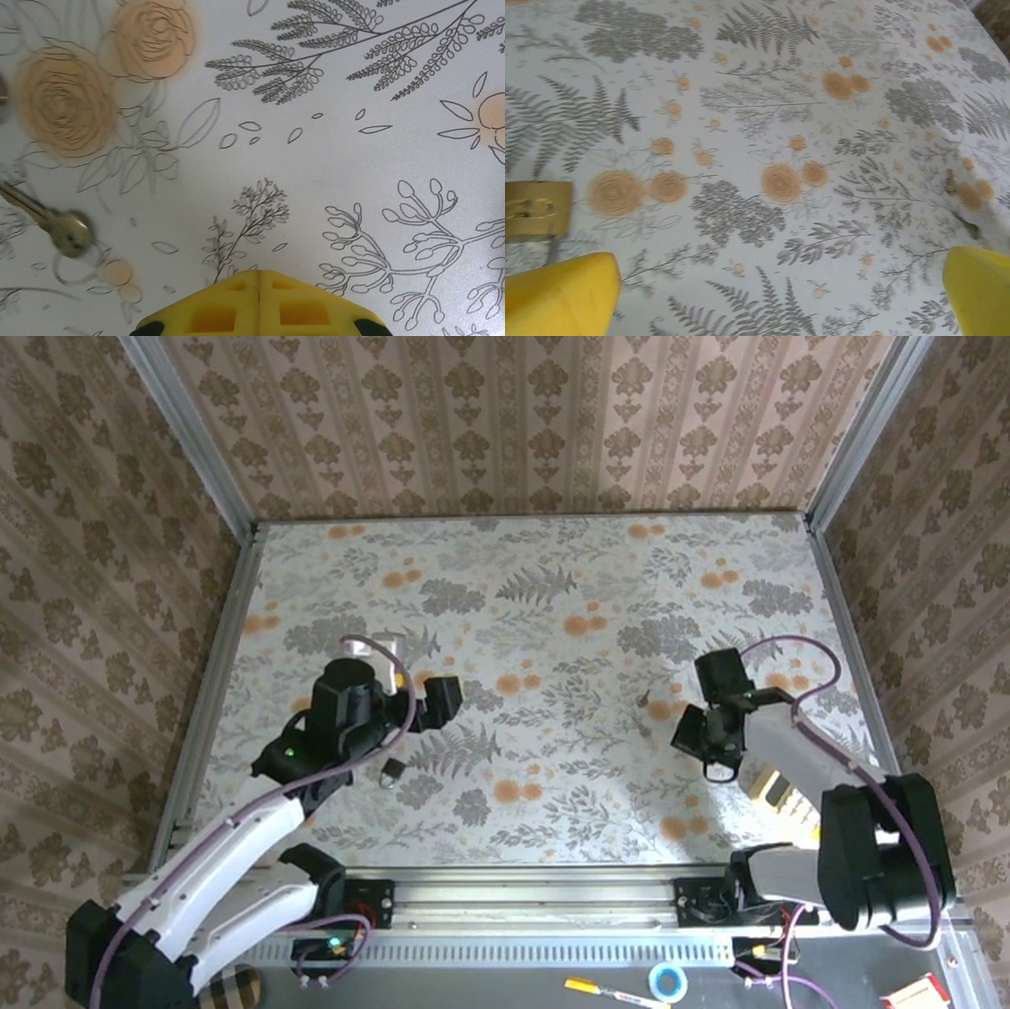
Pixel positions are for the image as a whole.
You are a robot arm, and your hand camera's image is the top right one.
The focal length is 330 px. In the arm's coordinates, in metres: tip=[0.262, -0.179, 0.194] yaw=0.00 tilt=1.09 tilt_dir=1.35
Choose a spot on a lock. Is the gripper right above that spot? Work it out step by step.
Lock: pixel (534, 209)
Going straight down, the gripper lands at: (686, 324)
Gap right in the image ≈ -0.114 m
Gap up in the image ≈ 0.065 m
Image right, in the arm's axes = (cos(yaw), sin(yaw)) = (cos(0.00), sin(0.00)) = (1.000, 0.000)
Image up, in the arm's axes = (-sin(yaw), cos(yaw)) = (0.000, 1.000)
Move = gap right × image right + gap up × image up = -0.114 × (1.000, 0.000) + 0.065 × (0.000, 1.000) = (-0.114, 0.065) m
New position = tip + move = (0.262, -0.179) + (-0.114, 0.065) = (0.148, -0.114) m
Distance to move = √((-0.114)² + 0.065²) = 0.131 m
Lined up (within 0.02 m)? 0.131 ≥ 0.02, so no
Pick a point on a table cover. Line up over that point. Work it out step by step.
Table cover: pixel (756, 113)
Going straight down, the gripper lands at: (686, 324)
Gap right in the image ≈ 0.046 m
Gap up in the image ≈ 0.203 m
Image right, in the arm's axes = (cos(yaw), sin(yaw)) = (cos(0.00), sin(0.00)) = (1.000, 0.000)
Image up, in the arm's axes = (-sin(yaw), cos(yaw)) = (0.000, 1.000)
Move = gap right × image right + gap up × image up = 0.046 × (1.000, 0.000) + 0.203 × (0.000, 1.000) = (0.046, 0.203) m
New position = tip + move = (0.262, -0.179) + (0.046, 0.203) = (0.308, 0.024) m
Distance to move = √(0.046² + 0.203²) = 0.208 m
Already lined up (within 0.02 m)? 0.208 ≥ 0.02, so no
